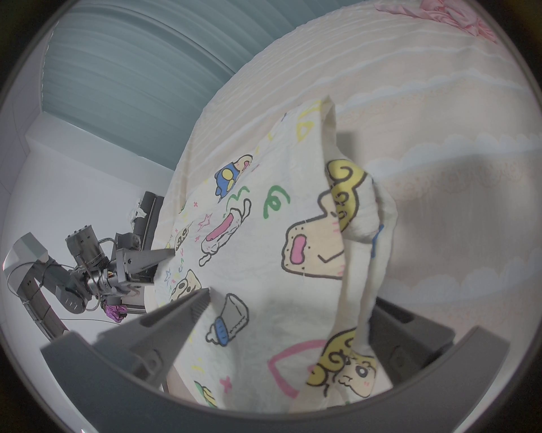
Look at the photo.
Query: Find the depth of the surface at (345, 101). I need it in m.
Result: about 0.107 metres
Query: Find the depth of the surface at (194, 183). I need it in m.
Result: about 0.313 metres
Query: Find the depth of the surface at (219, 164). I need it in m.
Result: about 0.247 metres
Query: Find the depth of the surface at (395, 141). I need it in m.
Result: about 0.071 metres
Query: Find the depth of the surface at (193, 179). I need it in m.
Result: about 0.330 metres
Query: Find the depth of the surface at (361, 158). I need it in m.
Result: about 0.086 metres
